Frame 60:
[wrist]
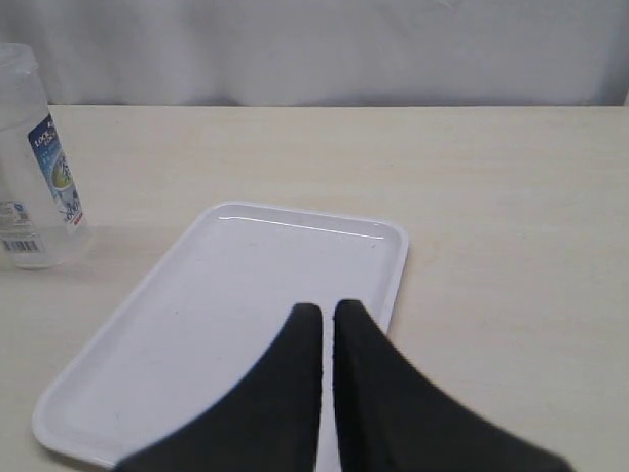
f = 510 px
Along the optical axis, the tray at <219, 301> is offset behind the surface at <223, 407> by 12.9 in.
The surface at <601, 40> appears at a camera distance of 24.1 in.
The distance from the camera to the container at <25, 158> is 15.3 in.
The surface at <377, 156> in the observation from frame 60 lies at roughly 22.9 in from the camera.
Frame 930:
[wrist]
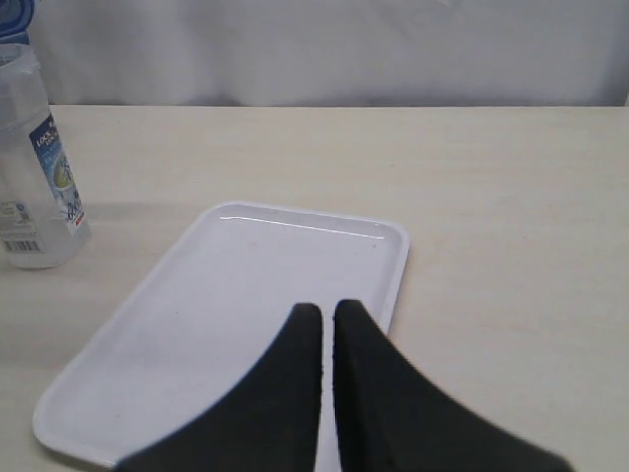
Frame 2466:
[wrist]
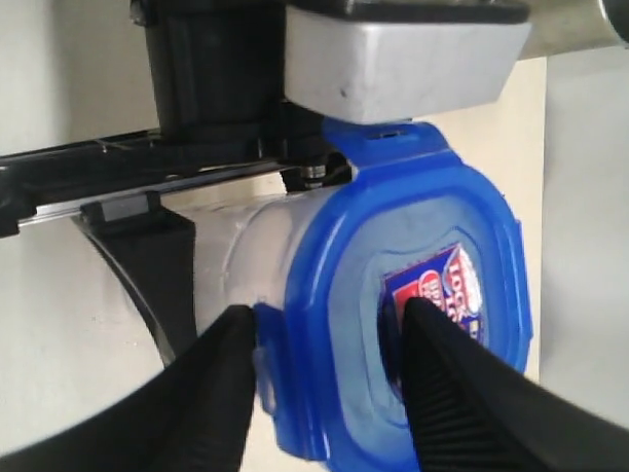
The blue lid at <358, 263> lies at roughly 4.5 in from the camera.
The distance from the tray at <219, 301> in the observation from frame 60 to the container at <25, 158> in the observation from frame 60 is 7.3 in.
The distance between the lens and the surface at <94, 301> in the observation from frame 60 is 16.0 in.
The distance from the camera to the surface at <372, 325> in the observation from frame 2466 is 4.6 in.
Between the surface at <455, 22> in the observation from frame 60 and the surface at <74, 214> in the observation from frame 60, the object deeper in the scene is the surface at <455, 22> in the observation from frame 60.
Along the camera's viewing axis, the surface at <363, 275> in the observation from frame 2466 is 4.5 in out.
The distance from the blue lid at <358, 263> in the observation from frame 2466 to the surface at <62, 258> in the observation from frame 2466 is 5.8 in.
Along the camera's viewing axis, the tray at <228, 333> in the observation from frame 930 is 14.7 in out.
